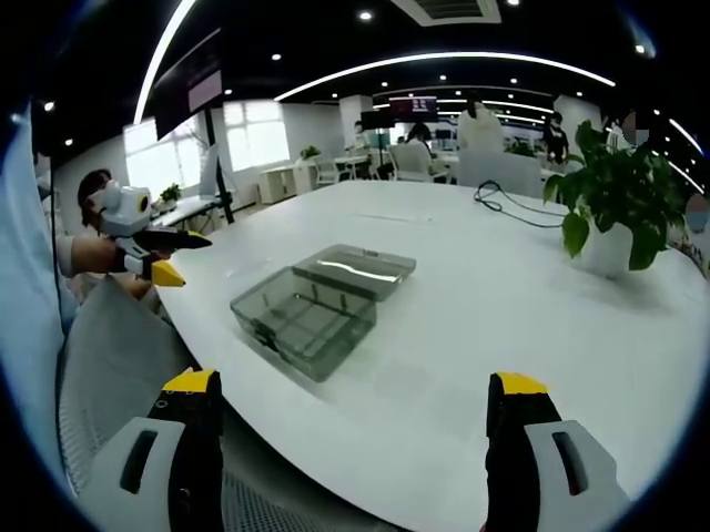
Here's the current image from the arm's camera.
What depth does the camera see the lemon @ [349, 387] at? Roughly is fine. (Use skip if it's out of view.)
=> skip
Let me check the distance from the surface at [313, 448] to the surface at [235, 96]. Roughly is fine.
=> About 575 cm
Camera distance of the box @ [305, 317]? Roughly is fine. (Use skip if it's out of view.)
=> About 31 cm
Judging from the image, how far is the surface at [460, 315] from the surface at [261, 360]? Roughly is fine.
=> About 26 cm
